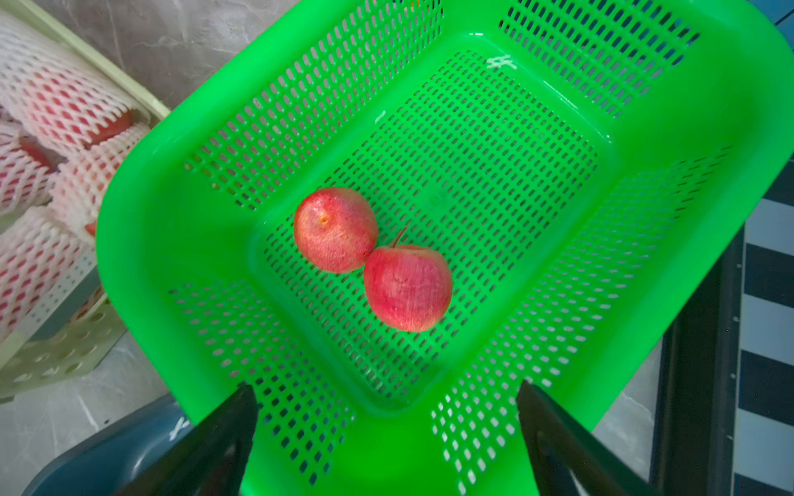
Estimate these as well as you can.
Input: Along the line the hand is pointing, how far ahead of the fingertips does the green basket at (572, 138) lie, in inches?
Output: 8.2 inches in the pointing direction.
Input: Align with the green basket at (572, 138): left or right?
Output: It's right for the green basket at (572, 138).
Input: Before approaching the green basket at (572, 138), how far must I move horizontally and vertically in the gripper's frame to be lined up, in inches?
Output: You'd move 6.6 inches right and 2.1 inches up.
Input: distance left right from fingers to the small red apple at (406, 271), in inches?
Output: Something like 0.4 inches right.
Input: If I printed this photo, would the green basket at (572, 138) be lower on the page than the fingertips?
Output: No.
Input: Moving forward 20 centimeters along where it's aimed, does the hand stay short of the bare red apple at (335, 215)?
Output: No
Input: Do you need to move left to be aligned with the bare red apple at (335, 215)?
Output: Yes
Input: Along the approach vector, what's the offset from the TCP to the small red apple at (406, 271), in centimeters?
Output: Approximately 8.9 centimeters.
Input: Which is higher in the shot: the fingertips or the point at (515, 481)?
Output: The fingertips are higher in the shot.
